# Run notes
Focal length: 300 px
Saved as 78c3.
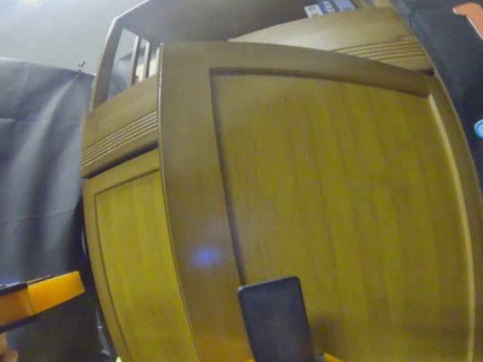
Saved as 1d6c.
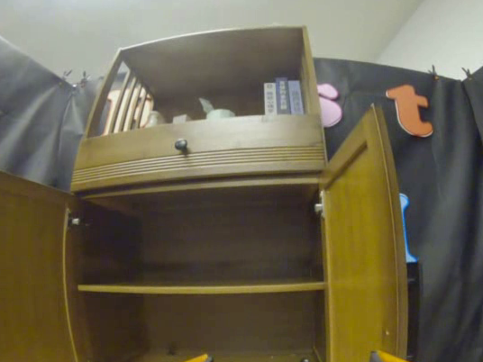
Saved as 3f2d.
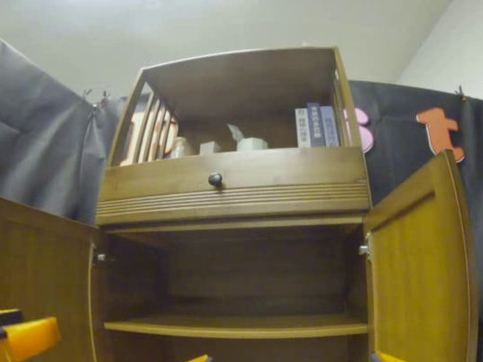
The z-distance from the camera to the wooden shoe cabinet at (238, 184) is 54.6cm.
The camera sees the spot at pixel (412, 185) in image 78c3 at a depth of 21.1cm.
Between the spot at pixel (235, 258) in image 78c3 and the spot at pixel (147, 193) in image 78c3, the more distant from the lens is the spot at pixel (147, 193) in image 78c3.
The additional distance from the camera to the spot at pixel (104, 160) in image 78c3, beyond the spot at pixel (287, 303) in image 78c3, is 32.3cm.
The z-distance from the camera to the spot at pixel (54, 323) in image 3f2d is 25.7cm.
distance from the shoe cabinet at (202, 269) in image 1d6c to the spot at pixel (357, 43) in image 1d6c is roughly 265.0cm
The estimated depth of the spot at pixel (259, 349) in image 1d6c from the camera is 74.5cm.
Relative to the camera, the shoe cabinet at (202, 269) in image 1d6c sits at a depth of 81.9cm.
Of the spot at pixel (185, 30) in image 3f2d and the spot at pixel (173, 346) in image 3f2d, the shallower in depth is the spot at pixel (173, 346) in image 3f2d.
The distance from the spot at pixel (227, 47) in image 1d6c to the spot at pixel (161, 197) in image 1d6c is 59.0cm.
